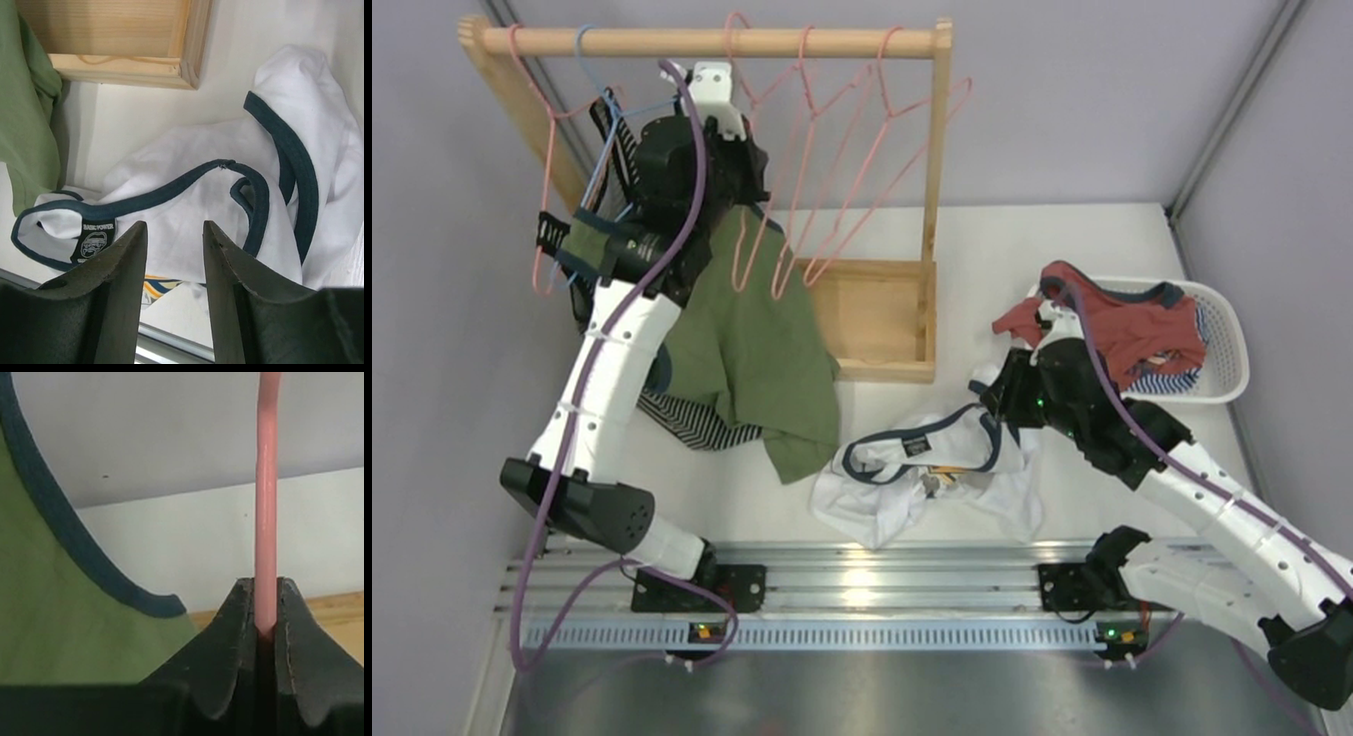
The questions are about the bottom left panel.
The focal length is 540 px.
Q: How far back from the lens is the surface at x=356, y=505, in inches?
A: That's 25.4 in.
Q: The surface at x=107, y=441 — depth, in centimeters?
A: Approximately 59.0 cm.
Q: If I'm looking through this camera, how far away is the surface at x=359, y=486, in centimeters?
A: About 65.9 cm from the camera.
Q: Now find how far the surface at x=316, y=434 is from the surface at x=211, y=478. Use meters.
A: They're about 0.138 m apart.
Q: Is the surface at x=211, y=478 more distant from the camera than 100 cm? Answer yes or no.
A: No
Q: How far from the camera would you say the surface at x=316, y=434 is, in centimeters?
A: About 61.9 cm from the camera.
